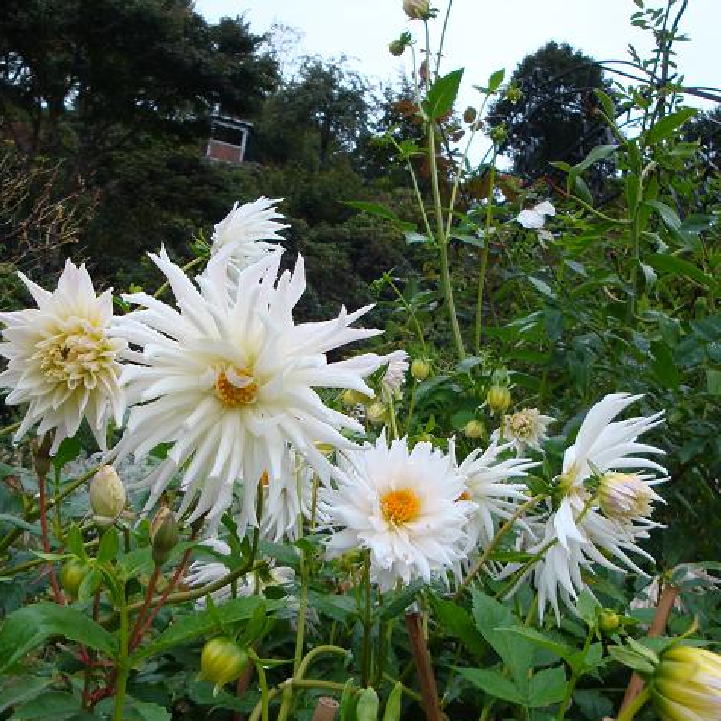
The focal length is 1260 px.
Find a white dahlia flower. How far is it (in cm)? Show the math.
Pixel: (235, 385)
Edge pixels: (189, 522), (274, 254)
Span in the image = sqrt((274 - 189)^2 + (522 - 254)^2) = 281 px
True span: about 14.9 cm
Depth = focal length * true span / span in the image = 1260 * 14.9 / 281 = 66.8 cm
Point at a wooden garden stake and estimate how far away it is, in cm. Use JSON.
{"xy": [432, 708], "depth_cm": 72.7}
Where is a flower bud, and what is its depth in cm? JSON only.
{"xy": [714, 706], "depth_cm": 56.4}
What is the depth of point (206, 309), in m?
0.659
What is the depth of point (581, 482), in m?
0.820
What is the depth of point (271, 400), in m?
0.669
